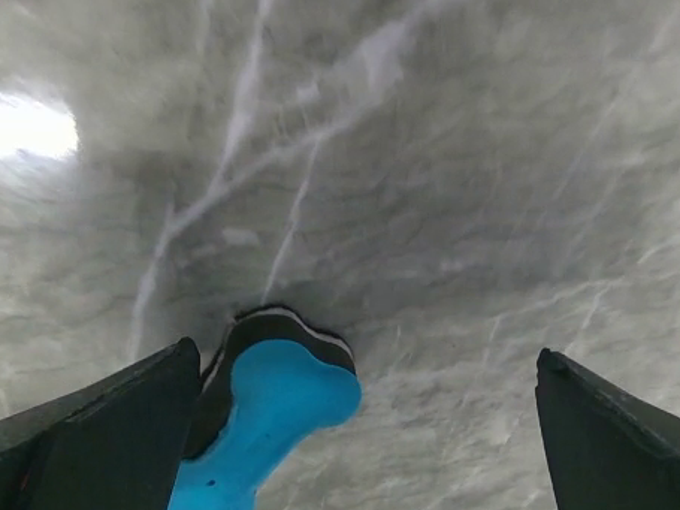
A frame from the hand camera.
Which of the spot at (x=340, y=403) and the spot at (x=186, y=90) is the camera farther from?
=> the spot at (x=340, y=403)
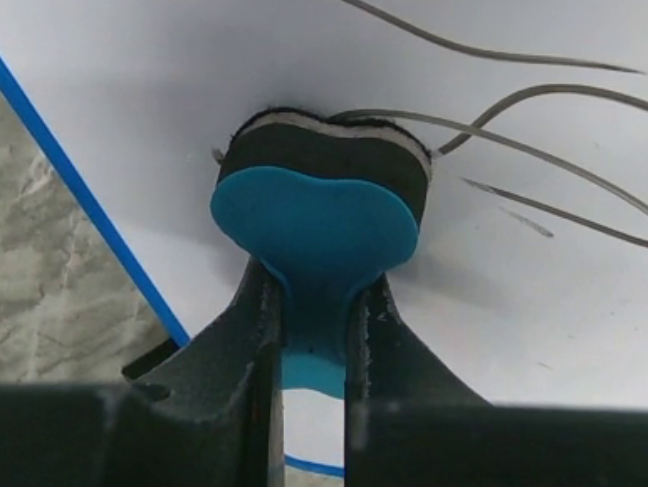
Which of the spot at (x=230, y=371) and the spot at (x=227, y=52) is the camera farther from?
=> the spot at (x=227, y=52)
